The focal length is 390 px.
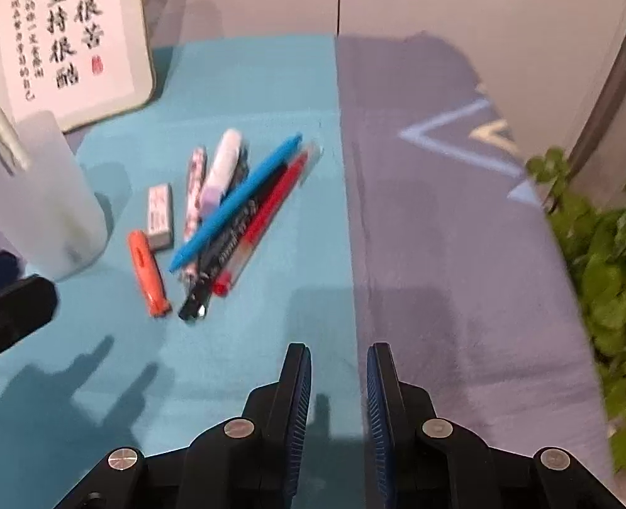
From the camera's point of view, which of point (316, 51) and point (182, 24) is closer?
point (316, 51)

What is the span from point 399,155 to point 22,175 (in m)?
0.27

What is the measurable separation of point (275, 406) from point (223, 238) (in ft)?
0.54

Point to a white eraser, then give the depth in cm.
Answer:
(159,215), 25.3 cm

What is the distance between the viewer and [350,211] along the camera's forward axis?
0.865ft

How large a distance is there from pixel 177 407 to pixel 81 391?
0.07m

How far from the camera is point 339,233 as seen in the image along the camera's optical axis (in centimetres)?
25.3

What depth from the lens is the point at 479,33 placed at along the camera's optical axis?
0.54 m

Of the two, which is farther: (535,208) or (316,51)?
(316,51)

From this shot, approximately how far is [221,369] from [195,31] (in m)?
0.63

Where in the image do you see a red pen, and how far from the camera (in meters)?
(263, 221), 0.252 meters

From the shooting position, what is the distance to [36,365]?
0.652ft

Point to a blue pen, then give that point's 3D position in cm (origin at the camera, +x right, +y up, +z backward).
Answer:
(240,201), at (-4.8, 3.5, -25.1)

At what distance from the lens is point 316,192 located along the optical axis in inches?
10.78

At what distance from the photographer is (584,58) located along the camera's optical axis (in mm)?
525

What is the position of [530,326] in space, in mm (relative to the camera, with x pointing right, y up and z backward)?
(131, -44, -207)

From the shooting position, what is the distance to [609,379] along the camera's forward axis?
39.4 cm

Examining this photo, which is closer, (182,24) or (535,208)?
(535,208)

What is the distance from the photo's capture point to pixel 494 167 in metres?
0.29

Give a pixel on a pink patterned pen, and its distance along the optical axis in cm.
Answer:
[195,193], 26.6 cm

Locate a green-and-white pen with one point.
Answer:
(8, 138)

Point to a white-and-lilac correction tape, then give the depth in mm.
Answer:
(222,168), 260 mm

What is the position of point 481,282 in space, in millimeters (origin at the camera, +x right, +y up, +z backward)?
(105, -18, -227)
